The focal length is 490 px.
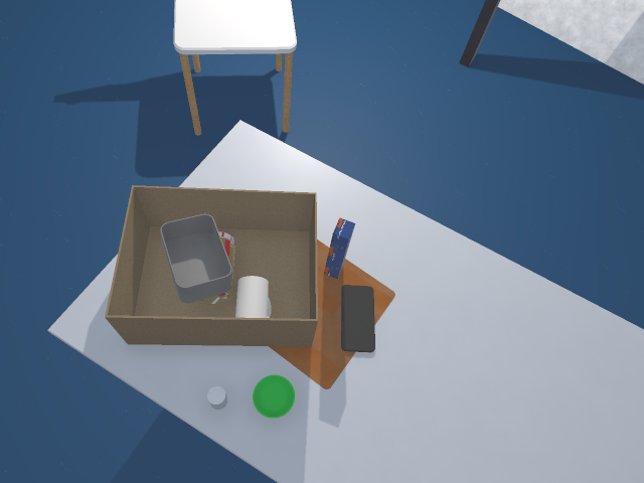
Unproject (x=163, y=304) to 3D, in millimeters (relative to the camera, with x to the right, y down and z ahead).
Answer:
(-359, 142, 1115)

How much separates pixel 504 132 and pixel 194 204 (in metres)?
1.700

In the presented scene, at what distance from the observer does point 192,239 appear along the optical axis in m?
1.109

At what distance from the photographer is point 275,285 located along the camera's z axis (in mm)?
1163

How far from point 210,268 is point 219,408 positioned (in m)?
0.293

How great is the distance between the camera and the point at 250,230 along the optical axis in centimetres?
122.7

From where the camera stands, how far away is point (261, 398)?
3.393 feet

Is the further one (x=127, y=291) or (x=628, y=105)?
(x=628, y=105)

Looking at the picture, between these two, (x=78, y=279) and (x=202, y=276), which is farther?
(x=78, y=279)

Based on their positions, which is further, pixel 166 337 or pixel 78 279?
pixel 78 279

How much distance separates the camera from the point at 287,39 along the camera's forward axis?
1.799 metres

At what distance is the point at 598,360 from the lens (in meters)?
1.151

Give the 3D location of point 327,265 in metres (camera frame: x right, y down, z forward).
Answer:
(0.013, 0.055, 1.146)

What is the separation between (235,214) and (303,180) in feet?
0.785

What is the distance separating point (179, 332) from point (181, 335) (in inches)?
0.77

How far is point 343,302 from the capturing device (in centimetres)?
115.2

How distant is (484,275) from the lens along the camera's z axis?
1232 mm
